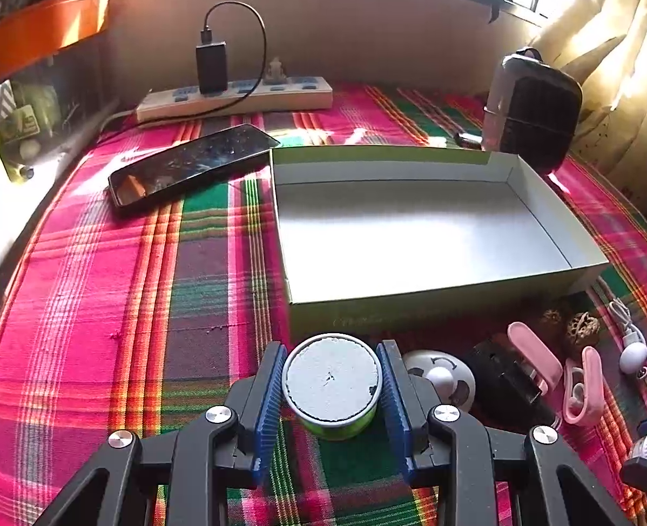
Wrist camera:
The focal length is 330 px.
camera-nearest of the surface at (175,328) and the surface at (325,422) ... the surface at (325,422)
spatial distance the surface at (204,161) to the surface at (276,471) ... 24.7cm
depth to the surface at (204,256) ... 21.1cm
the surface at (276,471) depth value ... 12.7cm
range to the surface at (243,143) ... 29.6cm
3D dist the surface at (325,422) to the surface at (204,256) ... 15.1cm
